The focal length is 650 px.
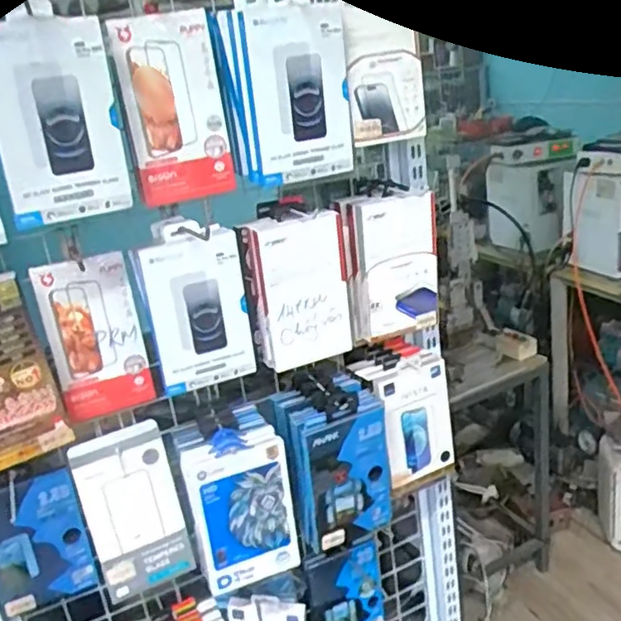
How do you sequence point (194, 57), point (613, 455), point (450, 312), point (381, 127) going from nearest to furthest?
1. point (194, 57)
2. point (381, 127)
3. point (450, 312)
4. point (613, 455)

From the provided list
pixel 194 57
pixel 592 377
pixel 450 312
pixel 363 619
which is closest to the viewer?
pixel 194 57

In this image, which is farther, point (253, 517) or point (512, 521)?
point (512, 521)

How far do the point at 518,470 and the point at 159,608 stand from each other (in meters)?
1.740

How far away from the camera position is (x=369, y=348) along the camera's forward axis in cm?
98.7

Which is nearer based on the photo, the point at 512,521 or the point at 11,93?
the point at 11,93

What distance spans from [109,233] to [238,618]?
587mm

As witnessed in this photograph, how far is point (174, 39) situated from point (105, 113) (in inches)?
4.63

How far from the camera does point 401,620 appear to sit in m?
1.179

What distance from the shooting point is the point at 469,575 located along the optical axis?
1.885 m

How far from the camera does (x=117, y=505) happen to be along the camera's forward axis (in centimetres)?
82.3

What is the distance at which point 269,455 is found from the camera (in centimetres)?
83.6

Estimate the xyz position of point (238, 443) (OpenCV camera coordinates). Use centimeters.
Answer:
(-9.2, 17.1, 83.3)

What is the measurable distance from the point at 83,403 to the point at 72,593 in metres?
0.284

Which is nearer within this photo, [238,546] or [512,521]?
[238,546]

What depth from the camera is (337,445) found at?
85.6cm

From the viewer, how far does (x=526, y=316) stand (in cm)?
263.2

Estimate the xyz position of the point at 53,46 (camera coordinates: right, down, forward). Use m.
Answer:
(-0.249, -0.256, 0.625)

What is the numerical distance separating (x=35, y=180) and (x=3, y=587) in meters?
0.540

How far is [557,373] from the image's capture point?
2.520 m

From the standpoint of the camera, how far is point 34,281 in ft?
2.462

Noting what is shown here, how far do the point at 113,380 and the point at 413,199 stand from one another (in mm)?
458

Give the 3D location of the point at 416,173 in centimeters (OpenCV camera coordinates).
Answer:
(15.0, -19.5, 92.0)
